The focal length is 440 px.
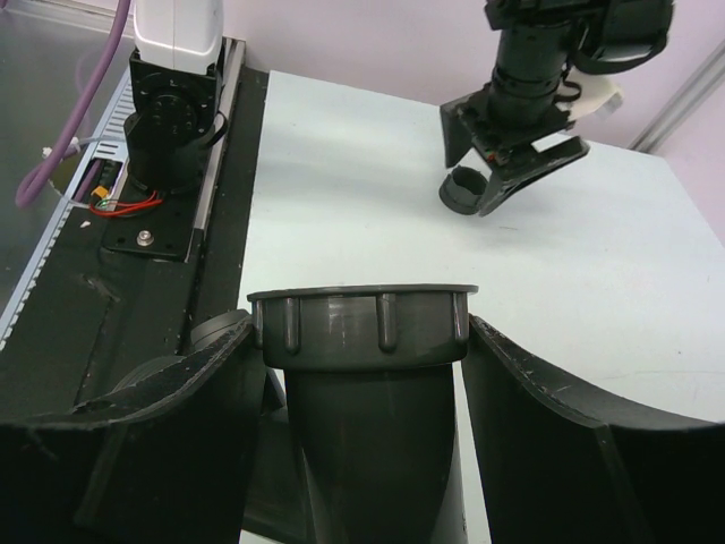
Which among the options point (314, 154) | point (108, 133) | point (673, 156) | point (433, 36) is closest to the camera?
point (108, 133)

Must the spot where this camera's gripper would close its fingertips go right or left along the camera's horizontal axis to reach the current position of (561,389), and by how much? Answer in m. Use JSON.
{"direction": "right", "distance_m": 0.039}

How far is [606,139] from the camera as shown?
2.687 ft

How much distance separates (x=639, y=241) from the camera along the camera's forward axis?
24.30 inches

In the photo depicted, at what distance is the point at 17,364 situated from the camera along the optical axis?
1.028 ft

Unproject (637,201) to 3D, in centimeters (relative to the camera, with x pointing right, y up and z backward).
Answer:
(41.8, 11.4, -68.0)

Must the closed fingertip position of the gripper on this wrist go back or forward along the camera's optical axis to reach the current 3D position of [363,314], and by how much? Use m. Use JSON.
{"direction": "back", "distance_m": 0.038}

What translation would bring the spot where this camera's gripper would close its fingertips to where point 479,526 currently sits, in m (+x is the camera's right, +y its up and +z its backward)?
(0.086, -0.174, -0.184)

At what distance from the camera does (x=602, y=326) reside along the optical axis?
499mm

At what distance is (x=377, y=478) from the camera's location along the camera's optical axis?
114 millimetres

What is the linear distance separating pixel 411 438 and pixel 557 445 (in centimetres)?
4.9

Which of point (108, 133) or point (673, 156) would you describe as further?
point (673, 156)

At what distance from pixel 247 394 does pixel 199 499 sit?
35 millimetres

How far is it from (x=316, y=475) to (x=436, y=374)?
4.2 centimetres

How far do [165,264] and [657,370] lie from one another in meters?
0.519

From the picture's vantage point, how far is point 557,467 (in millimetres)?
73

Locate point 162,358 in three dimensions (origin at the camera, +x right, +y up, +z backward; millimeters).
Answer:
(-157, -64, -337)

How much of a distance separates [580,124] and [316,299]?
829 millimetres

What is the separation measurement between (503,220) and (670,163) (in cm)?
44.2

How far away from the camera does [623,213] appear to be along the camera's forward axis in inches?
25.61

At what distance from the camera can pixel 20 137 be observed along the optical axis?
0.438m

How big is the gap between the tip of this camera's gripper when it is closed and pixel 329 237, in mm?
329

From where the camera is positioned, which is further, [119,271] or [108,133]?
[108,133]

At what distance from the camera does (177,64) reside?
33.2 cm

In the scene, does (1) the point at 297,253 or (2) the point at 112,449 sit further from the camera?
(1) the point at 297,253

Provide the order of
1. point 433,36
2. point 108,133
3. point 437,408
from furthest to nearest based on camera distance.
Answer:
point 433,36
point 108,133
point 437,408

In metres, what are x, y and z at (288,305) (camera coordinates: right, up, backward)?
(-0.021, -0.008, -0.117)
